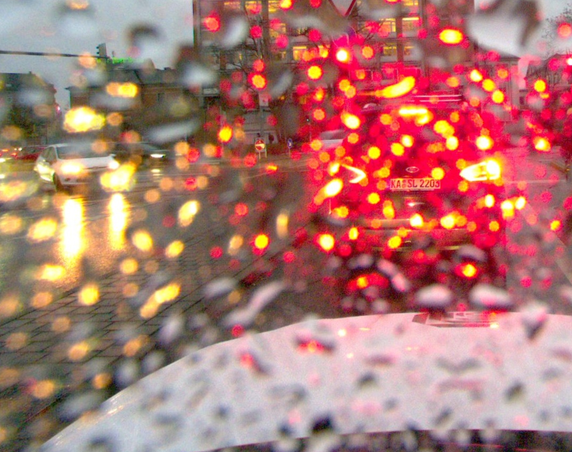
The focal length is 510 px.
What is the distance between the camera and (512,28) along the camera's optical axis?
540 inches

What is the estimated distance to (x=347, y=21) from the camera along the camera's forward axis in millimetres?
12220

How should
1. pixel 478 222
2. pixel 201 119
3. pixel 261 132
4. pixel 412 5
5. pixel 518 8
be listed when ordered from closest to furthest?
pixel 478 222 → pixel 412 5 → pixel 518 8 → pixel 261 132 → pixel 201 119

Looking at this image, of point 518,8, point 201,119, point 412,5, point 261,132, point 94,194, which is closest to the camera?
point 412,5

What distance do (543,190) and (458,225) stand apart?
814 centimetres

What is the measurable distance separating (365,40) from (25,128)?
6870 cm

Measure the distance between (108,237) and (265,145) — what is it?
13.4 meters

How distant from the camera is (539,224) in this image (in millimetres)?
11487

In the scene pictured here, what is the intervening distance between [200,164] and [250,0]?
18.5m

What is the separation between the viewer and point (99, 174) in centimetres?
1848

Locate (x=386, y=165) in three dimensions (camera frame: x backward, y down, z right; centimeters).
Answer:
(-479, -52, 92)

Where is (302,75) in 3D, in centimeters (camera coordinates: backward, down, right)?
(-1271, -356, 38)

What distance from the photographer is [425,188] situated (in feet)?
15.4

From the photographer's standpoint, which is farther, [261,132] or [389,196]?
[261,132]

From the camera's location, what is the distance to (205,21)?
3209 inches

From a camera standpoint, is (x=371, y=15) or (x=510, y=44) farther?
(x=510, y=44)

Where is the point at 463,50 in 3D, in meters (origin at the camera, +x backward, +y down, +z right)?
(-70.67, -25.09, 25.60)

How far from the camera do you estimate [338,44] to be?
1234 cm

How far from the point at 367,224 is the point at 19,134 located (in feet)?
243

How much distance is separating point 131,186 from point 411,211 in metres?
15.1

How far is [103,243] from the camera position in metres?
18.6

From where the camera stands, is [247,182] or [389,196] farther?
[247,182]

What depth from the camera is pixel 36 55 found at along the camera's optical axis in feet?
85.1
